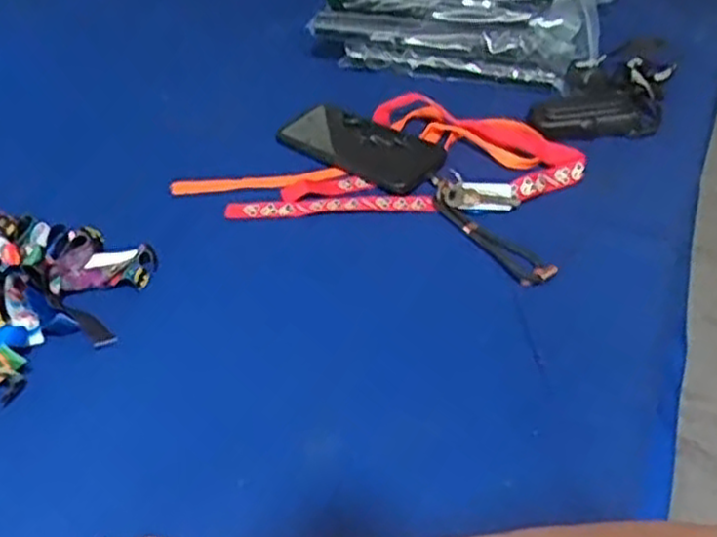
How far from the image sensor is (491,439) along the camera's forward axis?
50.0cm

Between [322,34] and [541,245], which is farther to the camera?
[322,34]

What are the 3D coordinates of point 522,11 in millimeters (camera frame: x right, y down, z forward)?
(177, -278, 809)

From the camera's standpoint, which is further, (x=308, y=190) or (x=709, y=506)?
(x=709, y=506)

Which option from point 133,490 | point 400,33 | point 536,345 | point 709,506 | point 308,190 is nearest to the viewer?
point 133,490

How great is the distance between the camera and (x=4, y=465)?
48.9 centimetres

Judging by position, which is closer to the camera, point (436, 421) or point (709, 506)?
point (436, 421)

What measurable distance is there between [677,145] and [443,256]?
343 millimetres

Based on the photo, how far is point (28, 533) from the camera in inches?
17.89

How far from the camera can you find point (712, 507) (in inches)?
49.03

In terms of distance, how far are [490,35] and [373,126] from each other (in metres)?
0.184

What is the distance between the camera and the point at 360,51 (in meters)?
0.879

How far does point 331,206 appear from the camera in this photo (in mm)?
686

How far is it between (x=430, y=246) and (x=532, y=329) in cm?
12.0

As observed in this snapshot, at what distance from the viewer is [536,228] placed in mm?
651

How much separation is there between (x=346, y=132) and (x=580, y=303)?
0.292m

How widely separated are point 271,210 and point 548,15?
37.6cm

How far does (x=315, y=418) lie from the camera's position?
52.6cm

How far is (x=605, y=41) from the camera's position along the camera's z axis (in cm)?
102.6

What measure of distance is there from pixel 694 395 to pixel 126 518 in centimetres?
127.3

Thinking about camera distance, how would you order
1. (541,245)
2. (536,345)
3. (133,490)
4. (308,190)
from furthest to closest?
1. (308,190)
2. (541,245)
3. (536,345)
4. (133,490)

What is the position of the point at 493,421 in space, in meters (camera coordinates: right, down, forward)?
(0.092, 0.104, 0.511)

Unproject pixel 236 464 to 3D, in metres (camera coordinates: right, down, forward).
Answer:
(-0.080, 0.129, 0.497)
